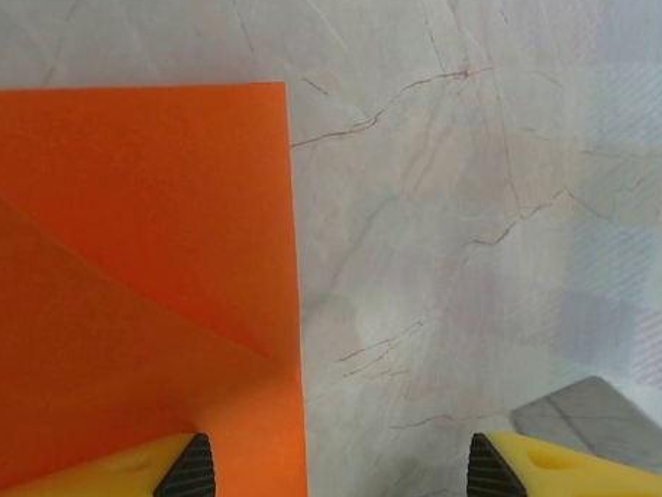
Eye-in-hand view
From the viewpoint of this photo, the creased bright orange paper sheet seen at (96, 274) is 7.7 centimeters away.
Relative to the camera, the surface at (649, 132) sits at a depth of 26.9 centimeters.
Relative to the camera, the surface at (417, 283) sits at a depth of 14.0 centimeters.
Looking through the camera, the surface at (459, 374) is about 16.7 centimeters away.
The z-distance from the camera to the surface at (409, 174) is 12.9 centimeters.
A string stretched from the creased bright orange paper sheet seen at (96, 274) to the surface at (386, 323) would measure 7.3 centimeters.
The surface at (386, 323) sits 13.3 centimeters from the camera.
